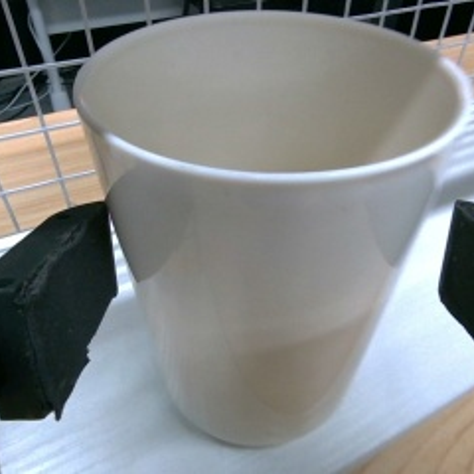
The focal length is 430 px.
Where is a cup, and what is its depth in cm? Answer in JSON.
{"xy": [265, 237], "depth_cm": 6.4}
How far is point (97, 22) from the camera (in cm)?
155.5
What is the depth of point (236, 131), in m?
0.121
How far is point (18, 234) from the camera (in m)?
0.204
